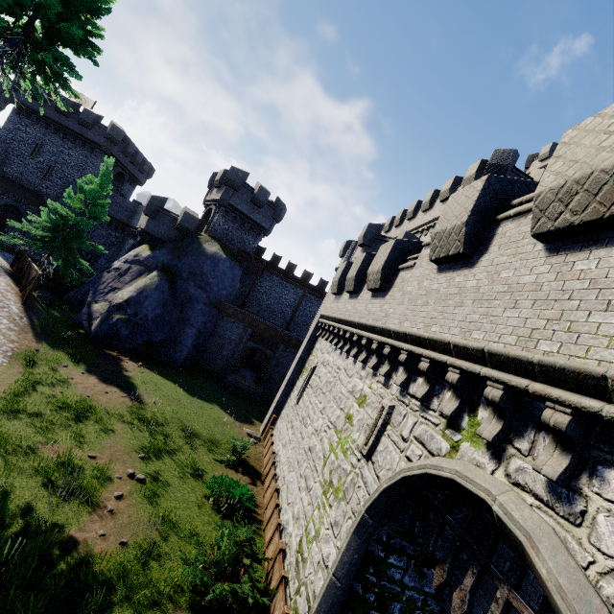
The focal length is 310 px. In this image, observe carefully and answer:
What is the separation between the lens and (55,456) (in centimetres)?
997

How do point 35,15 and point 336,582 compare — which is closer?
point 336,582

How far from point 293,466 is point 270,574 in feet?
11.5

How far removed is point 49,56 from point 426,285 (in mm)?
17274

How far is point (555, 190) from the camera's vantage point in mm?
4535

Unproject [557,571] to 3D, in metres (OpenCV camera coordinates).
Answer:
(2.53, 2.66, 3.09)

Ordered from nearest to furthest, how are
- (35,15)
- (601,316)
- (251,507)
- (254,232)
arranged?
(601,316)
(251,507)
(35,15)
(254,232)

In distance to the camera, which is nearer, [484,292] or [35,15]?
[484,292]

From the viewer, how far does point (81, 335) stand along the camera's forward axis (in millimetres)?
20297

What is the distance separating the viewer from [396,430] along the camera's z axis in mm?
7047

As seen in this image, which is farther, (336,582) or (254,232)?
(254,232)

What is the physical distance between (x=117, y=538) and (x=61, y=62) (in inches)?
737

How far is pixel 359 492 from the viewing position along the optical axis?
723 centimetres

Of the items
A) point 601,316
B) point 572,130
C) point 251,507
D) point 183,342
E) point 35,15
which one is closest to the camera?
point 601,316

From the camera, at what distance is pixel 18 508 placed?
7.82 meters

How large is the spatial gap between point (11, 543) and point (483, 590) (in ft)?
33.1

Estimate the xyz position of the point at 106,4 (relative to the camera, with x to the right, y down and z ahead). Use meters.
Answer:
(-9.28, -13.97, 14.17)

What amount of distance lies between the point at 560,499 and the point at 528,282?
297cm

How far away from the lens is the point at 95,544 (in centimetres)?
790

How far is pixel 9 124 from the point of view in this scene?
3300 centimetres

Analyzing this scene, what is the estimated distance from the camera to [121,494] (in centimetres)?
968

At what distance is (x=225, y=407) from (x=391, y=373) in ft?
48.8

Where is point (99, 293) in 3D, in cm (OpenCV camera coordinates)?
(-1563, -105, 2311)
